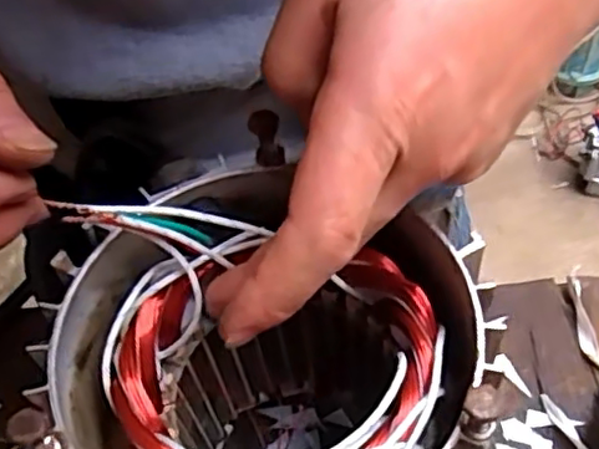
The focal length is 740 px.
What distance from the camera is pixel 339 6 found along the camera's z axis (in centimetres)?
20.6

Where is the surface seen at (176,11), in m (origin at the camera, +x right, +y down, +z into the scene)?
(-0.048, -0.084, 0.311)

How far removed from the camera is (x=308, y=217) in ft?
0.652

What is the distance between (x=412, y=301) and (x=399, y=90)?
0.268 feet

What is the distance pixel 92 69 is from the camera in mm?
331

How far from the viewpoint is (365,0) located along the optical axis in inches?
7.82

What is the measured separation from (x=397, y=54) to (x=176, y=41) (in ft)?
0.506

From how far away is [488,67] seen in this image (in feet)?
0.669

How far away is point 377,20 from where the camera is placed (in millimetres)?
194

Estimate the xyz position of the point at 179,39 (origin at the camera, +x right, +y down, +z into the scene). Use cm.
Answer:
(-4.8, -7.6, 32.2)

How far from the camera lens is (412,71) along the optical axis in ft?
0.634

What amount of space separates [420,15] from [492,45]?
24mm

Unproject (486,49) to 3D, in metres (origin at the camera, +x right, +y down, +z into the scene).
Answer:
(0.051, -0.047, 0.202)

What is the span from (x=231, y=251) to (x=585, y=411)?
227 mm

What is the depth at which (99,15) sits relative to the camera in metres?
0.313

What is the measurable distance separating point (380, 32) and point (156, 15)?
146 mm

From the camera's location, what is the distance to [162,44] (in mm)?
323
